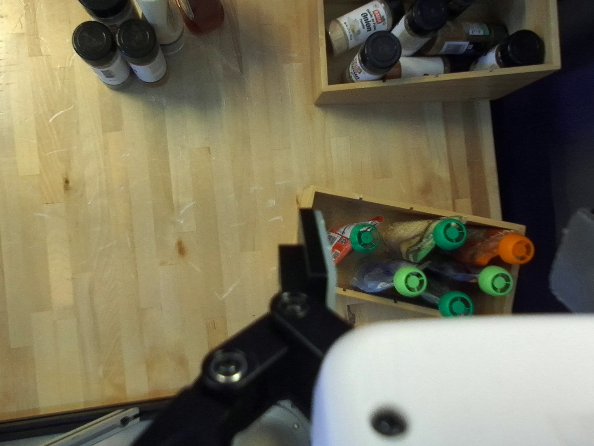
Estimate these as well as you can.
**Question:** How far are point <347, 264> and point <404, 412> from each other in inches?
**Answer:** 21.4

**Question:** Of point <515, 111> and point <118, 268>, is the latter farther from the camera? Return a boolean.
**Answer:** False

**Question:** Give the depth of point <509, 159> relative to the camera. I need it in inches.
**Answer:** 31.2

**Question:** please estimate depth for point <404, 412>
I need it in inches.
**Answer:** 2.9

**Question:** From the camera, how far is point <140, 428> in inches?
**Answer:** 21.8

